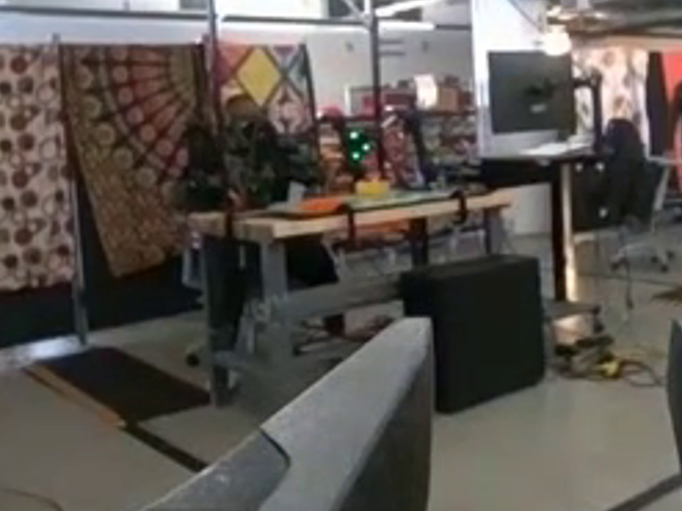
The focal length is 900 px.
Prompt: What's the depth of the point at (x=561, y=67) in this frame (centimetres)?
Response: 445.3 centimetres.

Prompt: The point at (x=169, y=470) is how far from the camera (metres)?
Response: 3.454 metres.

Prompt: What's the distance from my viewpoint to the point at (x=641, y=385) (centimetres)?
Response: 388.3 centimetres.

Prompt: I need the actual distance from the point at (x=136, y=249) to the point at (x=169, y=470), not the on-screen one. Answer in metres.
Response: 1.227 metres.

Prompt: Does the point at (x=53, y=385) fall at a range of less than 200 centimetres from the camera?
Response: No.

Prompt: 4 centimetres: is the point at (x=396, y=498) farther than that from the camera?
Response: Yes.

